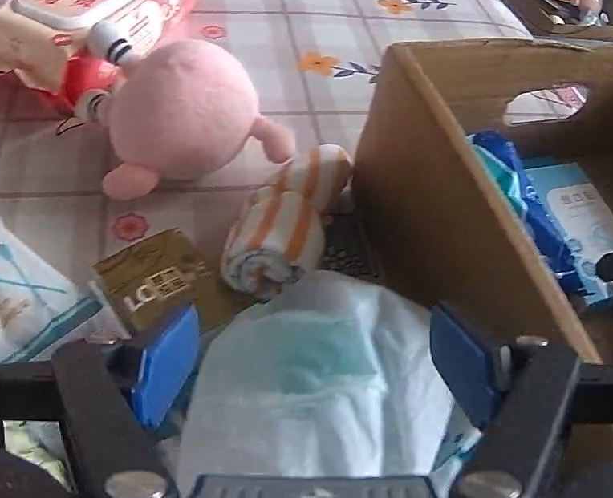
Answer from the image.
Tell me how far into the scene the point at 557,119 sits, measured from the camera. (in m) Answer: 0.386 metres
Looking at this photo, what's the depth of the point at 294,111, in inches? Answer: 16.4 inches
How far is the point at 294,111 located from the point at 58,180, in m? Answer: 0.171 metres
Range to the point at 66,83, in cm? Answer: 35.6 centimetres
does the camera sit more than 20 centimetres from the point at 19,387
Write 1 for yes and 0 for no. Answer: 0
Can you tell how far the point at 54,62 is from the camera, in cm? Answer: 35.0 centimetres
